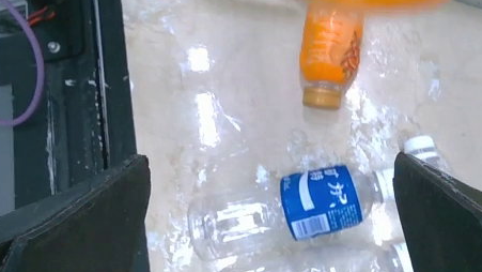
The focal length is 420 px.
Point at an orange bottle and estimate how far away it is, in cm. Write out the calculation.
Pixel: (333, 31)
Endpoints: (300, 55), (359, 62)
Size in pixels = sqrt((359 - 300)^2 + (62 - 55)^2) = 59 px
True size ≈ 6.5 cm
Depth = focal length * true size / size in pixels = 420 * 6.5 / 59 = 46.3 cm
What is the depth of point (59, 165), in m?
0.493
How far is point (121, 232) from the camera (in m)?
0.122
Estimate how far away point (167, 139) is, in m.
0.489
